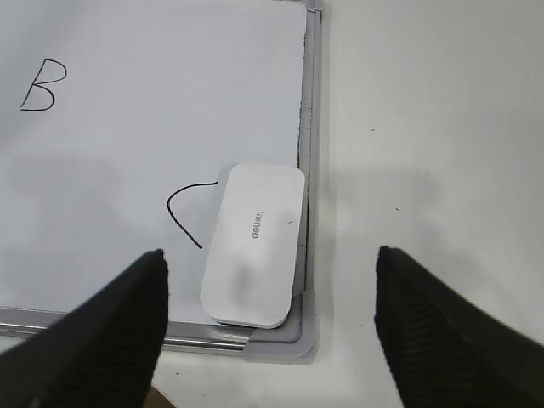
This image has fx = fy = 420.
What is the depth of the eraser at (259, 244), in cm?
30.8
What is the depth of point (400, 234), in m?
0.350
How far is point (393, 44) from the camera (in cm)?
50.1
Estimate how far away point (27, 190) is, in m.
0.365
